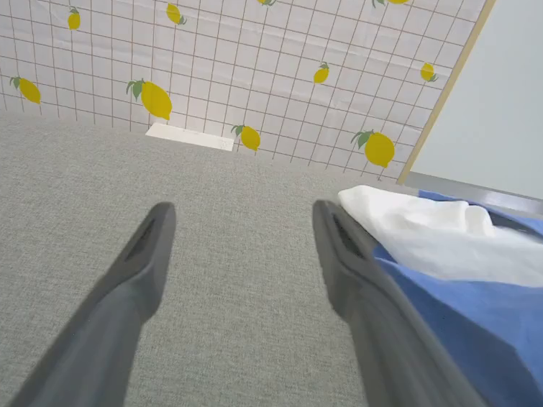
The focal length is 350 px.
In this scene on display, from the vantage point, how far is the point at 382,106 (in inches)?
35.07

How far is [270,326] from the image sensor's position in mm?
224

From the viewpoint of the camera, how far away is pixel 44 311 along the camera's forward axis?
191 mm

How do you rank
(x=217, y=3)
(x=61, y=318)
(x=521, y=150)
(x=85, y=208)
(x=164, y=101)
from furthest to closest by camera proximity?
(x=521, y=150) → (x=164, y=101) → (x=217, y=3) → (x=85, y=208) → (x=61, y=318)

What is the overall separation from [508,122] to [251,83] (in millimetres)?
799

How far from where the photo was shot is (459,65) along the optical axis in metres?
0.836

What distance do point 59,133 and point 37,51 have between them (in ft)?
2.099

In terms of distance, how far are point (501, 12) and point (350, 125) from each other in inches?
19.28

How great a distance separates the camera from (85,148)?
345 millimetres

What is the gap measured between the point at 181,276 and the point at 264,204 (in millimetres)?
121

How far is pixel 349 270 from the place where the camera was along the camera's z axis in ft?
0.345

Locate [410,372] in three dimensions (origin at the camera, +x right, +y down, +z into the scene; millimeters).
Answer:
(28, 35, 78)

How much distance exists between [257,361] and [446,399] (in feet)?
0.485

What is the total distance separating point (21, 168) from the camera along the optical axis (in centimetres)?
29.0

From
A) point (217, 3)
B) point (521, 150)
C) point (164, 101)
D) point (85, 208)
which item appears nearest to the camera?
point (85, 208)

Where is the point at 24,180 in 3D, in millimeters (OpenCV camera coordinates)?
(-210, -20, 277)

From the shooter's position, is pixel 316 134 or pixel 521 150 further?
pixel 521 150

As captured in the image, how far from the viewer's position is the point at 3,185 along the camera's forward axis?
10.46 inches

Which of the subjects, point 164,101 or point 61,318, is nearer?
point 61,318

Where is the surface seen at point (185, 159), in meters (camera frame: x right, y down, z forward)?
(-0.094, -0.048, 0.373)

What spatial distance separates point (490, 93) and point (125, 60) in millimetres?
1012

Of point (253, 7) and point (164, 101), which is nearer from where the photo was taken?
point (253, 7)

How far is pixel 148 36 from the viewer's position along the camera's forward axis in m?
0.789
